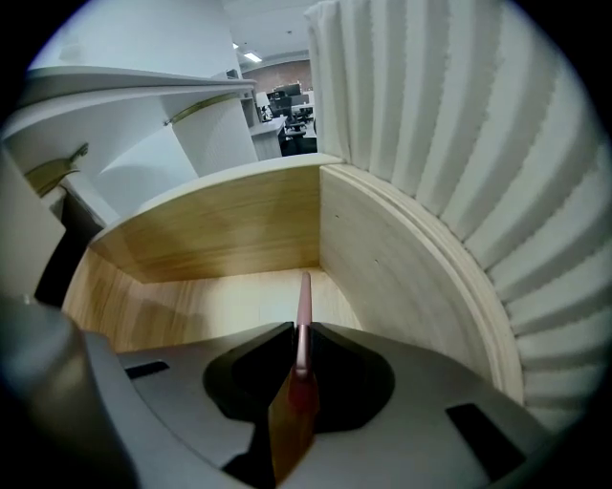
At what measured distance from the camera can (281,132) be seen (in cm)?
122.1

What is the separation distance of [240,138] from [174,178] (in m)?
0.405

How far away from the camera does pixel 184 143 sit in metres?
0.339

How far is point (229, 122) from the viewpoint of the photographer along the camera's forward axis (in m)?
0.364

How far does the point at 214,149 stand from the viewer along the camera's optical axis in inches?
15.74

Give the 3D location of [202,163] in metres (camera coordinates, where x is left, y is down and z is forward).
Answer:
(0.365, -0.319, 0.423)

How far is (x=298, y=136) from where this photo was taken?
44.48 inches

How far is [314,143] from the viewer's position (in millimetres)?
1259

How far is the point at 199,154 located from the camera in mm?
390

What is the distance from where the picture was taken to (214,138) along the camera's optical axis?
36.9 cm

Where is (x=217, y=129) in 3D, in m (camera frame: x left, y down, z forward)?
(0.277, -0.398, 0.353)
